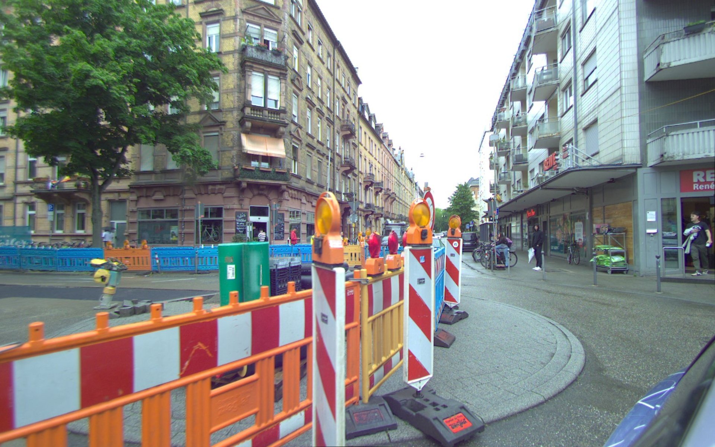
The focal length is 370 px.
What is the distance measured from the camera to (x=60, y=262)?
53.7 ft

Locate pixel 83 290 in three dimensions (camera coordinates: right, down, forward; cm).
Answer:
(-768, 195, 1054)

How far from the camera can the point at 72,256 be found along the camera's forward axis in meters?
16.2

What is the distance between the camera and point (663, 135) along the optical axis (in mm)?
11341

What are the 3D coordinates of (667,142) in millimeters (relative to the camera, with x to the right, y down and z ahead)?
(9505, -2215, 11145)

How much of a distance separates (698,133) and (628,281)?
4544 millimetres

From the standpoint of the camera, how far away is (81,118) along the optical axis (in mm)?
16142

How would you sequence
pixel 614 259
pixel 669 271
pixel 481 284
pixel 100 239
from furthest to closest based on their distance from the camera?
1. pixel 100 239
2. pixel 614 259
3. pixel 669 271
4. pixel 481 284

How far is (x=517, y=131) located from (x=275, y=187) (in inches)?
750

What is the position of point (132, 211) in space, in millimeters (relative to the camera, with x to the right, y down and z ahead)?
(-14264, -475, 23979)

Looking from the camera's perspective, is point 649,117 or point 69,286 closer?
point 69,286

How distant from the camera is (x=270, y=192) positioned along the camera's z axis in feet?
75.6

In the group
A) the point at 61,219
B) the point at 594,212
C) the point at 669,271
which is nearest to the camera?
the point at 669,271

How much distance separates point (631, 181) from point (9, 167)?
37.7 m

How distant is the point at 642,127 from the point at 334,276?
11822 mm

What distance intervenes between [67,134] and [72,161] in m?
1.61

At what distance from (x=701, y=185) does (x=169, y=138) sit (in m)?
20.7

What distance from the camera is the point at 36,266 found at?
16.6m

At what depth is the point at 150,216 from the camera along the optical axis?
2532 centimetres

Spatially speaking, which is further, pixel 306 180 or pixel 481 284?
pixel 306 180

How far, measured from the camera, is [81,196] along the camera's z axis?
24486 millimetres

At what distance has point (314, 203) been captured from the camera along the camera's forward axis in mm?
28839

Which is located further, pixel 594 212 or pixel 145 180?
pixel 145 180
